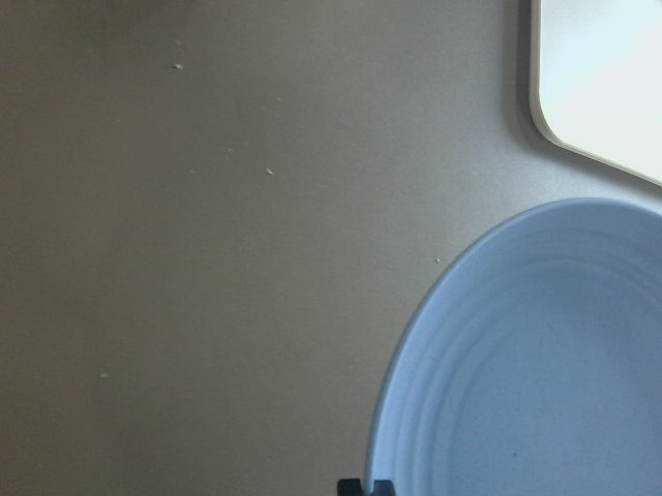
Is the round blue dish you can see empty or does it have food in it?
The part in view is empty
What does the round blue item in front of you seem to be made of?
Plastic, by the look of it
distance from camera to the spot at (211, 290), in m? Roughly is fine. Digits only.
0.24
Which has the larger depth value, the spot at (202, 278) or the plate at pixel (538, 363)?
spot at (202, 278)
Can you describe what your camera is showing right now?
I'm looking down at a plain grey-brown surface with a few small pale specks on it. A round light blue dish is partly in view at the lower right, and a white object with a rounded corner pokes in at the upper right. Much of the left side is bare surface.
